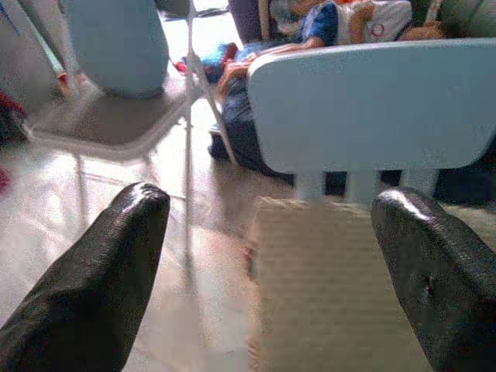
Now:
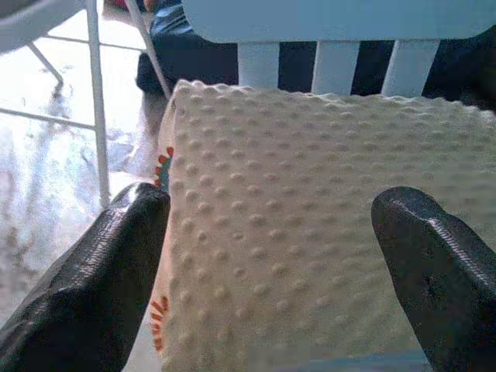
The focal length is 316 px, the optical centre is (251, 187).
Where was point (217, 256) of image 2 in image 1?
[287, 318]
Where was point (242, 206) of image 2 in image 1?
[300, 288]
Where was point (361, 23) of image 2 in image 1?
[378, 161]
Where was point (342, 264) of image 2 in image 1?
[360, 328]
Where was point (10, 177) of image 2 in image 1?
hidden
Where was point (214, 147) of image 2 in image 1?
[283, 248]
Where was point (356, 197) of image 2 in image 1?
[371, 284]
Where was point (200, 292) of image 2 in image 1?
[278, 339]
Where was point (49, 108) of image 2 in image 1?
[144, 174]
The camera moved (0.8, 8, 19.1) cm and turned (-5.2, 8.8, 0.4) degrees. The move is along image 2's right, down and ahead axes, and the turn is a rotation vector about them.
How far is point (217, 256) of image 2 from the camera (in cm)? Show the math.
Same point in image 1: (287, 318)
Lens distortion: small
Without the rotation = (287, 318) rotated by (5.2, -8.8, -0.4) degrees = (239, 285)
Disparity in y = 285 − 256 = 29 px
Pixels from centre = 285 − 187 = 98 px
Depth = (focal length × move down − pixels from centre × move ahead) ÷ disparity = (316 × 8 − 98 × 19.1) ÷ 29 = (2528 − 1871.8) ÷ 29 = 656.2 ÷ 29 = 22.6 cm
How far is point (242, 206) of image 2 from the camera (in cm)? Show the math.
Same point in image 1: (300, 288)
Lens distortion: small
Without the rotation = (300, 288) rotated by (5.2, -8.8, -0.4) degrees = (251, 256)
Disparity in y = 256 − 206 = 50 px
Pixels from centre = 256 − 187 = 69 px
Depth = (focal length × move down − pixels from centre × move ahead) ÷ disparity = (316 × 8 − 69 × 19.1) ÷ 50 = (2528 − 1317.9) ÷ 50 = 1210.1 ÷ 50 = 24.2 cm
